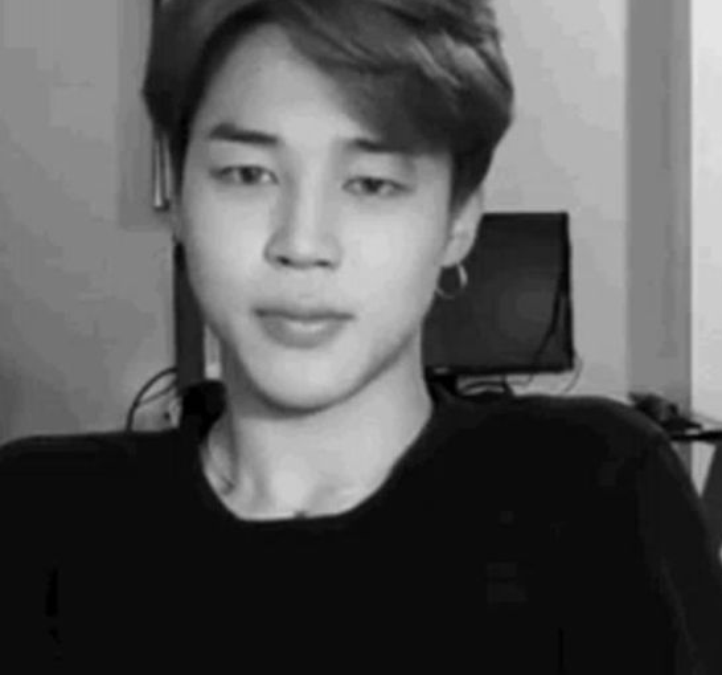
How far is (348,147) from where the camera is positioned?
96 centimetres

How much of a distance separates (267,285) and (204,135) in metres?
0.10

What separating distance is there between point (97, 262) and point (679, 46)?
1284 mm

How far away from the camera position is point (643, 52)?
12.1 ft

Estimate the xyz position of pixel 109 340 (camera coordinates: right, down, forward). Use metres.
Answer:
(-0.52, 0.01, 3.53)

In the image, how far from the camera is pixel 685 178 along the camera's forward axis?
358 cm

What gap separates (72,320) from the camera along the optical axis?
11.5ft

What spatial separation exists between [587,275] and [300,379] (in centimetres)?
279

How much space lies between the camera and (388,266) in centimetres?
97

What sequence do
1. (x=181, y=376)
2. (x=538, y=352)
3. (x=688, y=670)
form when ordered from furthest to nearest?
(x=538, y=352) → (x=181, y=376) → (x=688, y=670)

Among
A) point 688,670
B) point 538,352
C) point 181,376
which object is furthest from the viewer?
point 538,352

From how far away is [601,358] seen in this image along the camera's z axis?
12.3 ft

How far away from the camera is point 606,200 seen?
371 cm

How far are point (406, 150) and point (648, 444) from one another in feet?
0.77

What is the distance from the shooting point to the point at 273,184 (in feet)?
3.17

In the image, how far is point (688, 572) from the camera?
3.22 ft

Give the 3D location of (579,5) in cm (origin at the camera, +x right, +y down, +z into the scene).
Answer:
(46, -70, 366)

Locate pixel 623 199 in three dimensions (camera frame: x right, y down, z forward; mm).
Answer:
(565, -298, 3721)

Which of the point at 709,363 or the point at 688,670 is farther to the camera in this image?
the point at 709,363

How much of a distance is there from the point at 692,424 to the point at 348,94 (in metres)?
2.25

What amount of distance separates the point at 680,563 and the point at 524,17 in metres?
2.77

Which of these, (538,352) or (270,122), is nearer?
(270,122)
